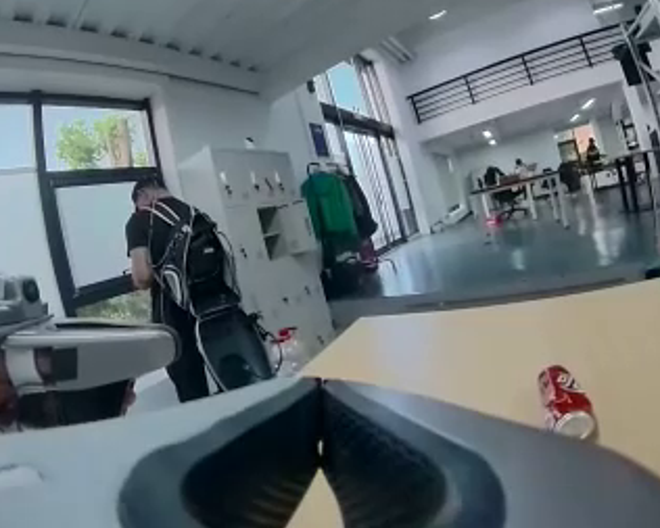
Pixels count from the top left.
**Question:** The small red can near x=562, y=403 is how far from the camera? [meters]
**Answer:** About 0.376 meters.

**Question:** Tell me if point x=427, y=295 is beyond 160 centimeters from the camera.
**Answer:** Yep.

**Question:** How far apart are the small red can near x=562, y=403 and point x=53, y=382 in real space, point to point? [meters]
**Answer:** About 0.552 meters.

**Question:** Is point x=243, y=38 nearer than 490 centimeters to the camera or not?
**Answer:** Yep.

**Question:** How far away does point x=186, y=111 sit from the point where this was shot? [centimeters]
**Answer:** About 232.8 centimeters.

